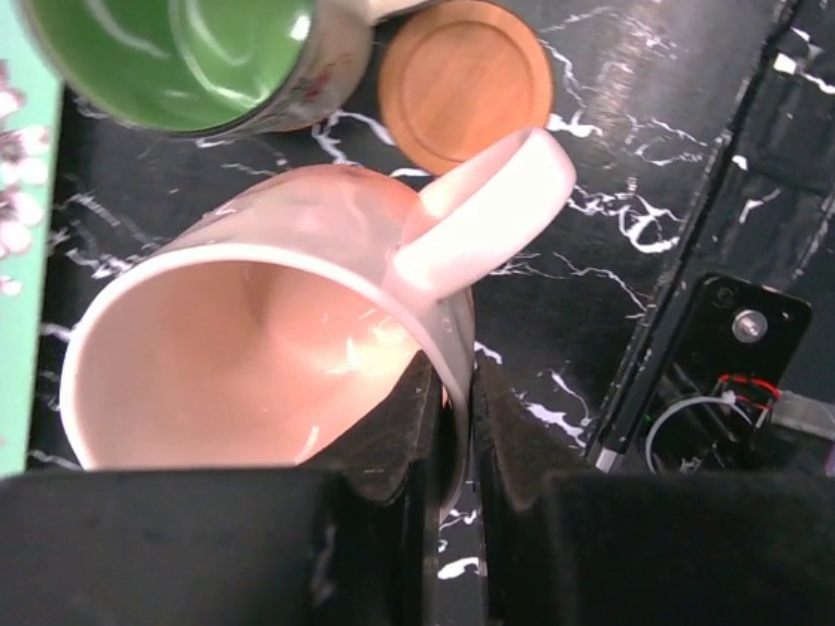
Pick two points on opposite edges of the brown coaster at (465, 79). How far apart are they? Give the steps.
True span ≈ 8.8 cm
Edge pixels: (382, 115), (539, 42)
Span in the image = √((539 - 382)² + (115 - 42)²) = 173 px
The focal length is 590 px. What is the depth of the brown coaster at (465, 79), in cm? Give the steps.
Distance = focal length · true span / span in the image = 590 · 8.8 / 173 = 30.0 cm
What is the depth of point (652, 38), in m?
0.298
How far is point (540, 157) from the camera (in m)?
0.113
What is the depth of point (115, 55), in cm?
21.7
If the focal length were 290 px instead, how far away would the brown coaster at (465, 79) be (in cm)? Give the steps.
Distance = focal length · true span / span in the image = 290 · 8.8 / 173 = 14.8 cm
